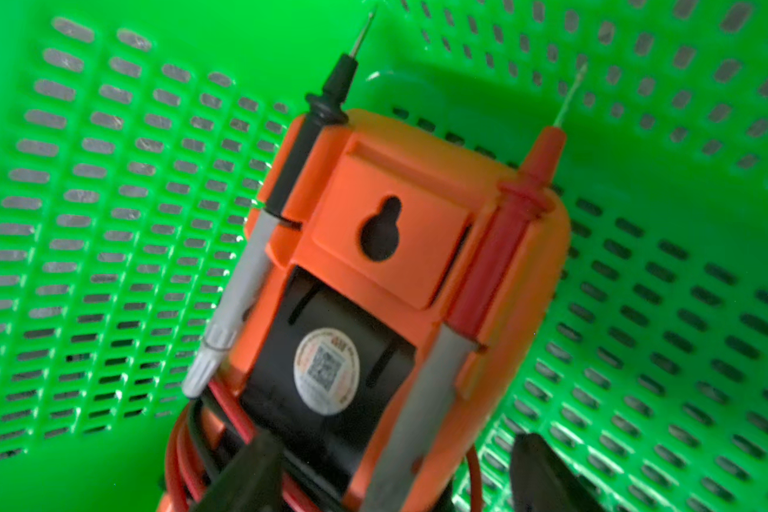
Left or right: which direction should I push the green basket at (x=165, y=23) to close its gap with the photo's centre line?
right
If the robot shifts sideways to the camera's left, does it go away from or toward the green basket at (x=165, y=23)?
toward
